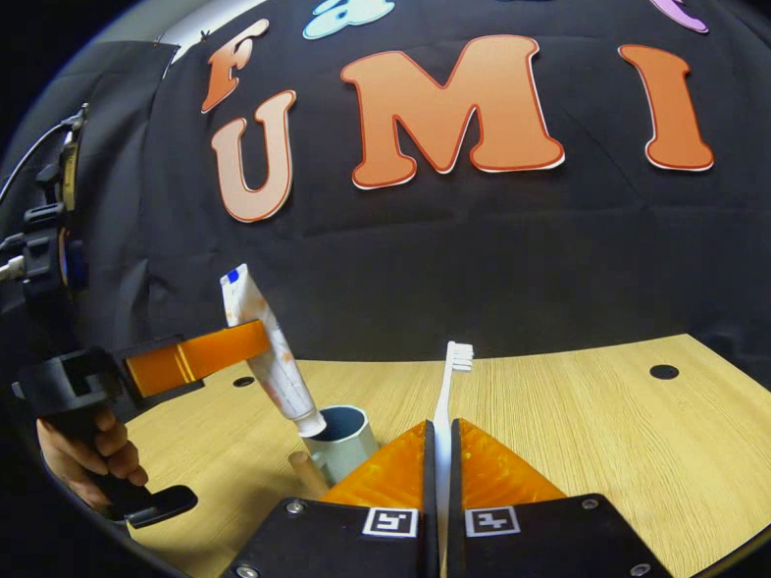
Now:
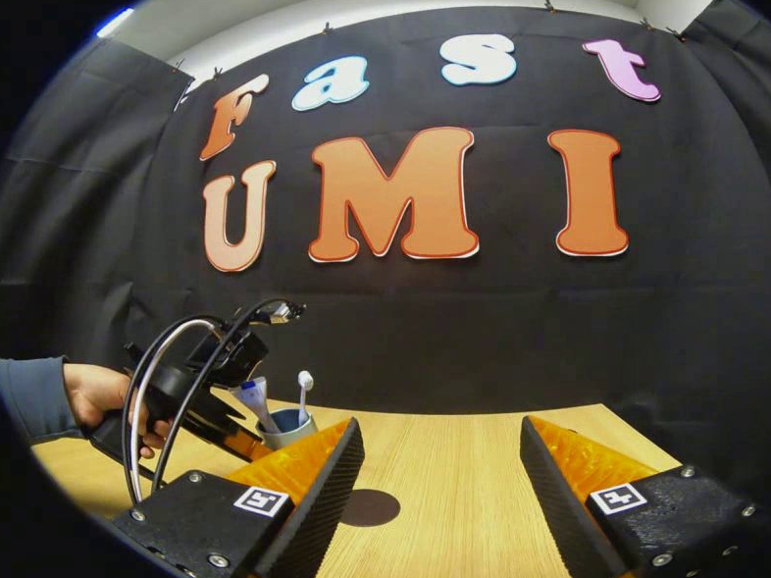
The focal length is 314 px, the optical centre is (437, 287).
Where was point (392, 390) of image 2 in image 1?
[473, 331]
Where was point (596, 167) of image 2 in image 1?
[672, 82]
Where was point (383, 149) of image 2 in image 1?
[429, 59]
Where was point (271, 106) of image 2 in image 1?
[276, 44]
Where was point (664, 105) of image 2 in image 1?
[713, 39]
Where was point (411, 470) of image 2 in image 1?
[517, 431]
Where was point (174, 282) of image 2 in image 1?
[193, 247]
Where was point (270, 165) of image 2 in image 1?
[288, 95]
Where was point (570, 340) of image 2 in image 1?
[665, 263]
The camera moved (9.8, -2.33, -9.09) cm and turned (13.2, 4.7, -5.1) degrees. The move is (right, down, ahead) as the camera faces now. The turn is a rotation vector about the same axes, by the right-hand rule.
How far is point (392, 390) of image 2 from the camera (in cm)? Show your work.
In image 1: (473, 331)
Lens distortion: too large to triangulate
Estimated depth ≈ 60.8 cm
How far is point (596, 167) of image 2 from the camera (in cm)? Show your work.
In image 1: (672, 82)
Lens distortion: too large to triangulate
Estimated depth ≈ 50.9 cm
